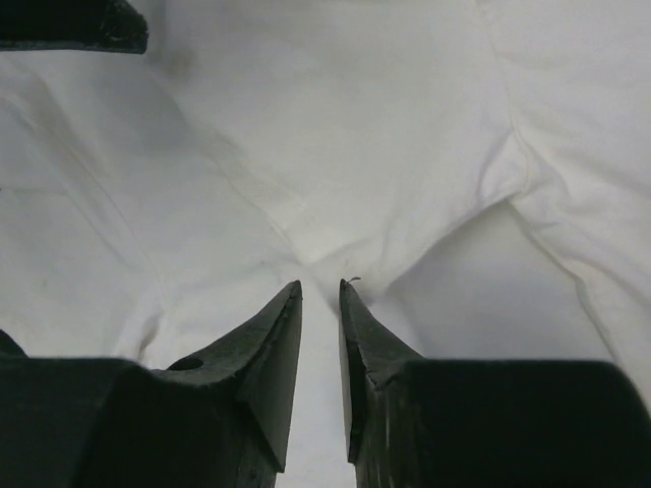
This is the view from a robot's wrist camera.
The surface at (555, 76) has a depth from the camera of 166 mm.
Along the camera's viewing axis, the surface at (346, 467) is 233 mm out.
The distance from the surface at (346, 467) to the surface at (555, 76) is 229 mm.
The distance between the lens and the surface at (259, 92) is 208 mm.
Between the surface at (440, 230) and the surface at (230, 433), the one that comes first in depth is the surface at (230, 433).
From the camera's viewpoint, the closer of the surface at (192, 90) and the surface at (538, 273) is the surface at (538, 273).
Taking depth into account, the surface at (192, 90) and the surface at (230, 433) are 203 mm apart.
